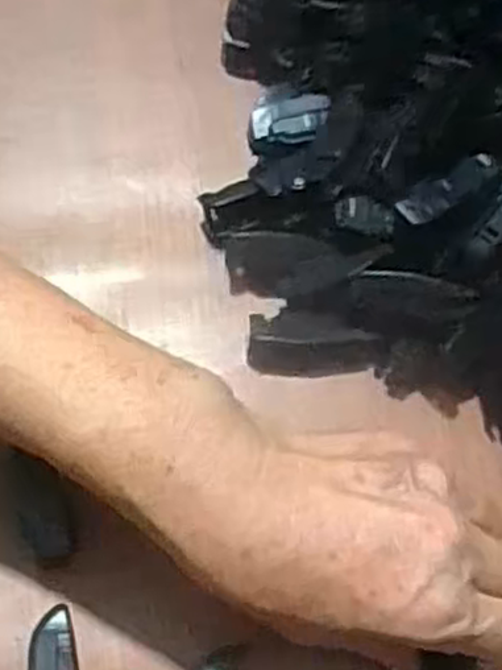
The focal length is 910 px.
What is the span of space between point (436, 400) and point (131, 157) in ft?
0.565

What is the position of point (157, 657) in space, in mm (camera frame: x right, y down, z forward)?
(-35, 121, 328)

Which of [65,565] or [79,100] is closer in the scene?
[65,565]

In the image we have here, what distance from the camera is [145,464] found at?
0.862ft

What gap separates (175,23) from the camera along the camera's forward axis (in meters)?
0.447

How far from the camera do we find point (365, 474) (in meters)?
0.285

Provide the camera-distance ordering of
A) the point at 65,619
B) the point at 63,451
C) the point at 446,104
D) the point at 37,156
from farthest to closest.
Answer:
1. the point at 37,156
2. the point at 446,104
3. the point at 65,619
4. the point at 63,451

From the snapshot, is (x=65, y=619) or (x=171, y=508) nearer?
(x=171, y=508)

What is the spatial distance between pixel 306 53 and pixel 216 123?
0.049 m

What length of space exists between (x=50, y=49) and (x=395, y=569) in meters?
0.300

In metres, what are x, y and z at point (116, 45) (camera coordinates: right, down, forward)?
(-0.064, -0.134, 0.444)

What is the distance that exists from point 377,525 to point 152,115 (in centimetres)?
23.4

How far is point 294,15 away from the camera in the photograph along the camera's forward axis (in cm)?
40.9

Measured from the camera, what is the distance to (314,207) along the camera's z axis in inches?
14.97

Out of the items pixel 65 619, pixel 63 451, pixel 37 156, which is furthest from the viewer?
pixel 37 156

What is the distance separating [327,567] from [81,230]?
20.0 centimetres

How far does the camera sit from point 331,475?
0.282m

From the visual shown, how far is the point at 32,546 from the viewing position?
34.0 centimetres

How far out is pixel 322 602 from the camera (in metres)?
0.270

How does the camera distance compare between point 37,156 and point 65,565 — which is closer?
point 65,565

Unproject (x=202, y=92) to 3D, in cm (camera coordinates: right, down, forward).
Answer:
(-2.3, -10.9, 43.4)

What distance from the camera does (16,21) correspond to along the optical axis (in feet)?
1.467

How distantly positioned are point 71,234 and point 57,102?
7.0 cm
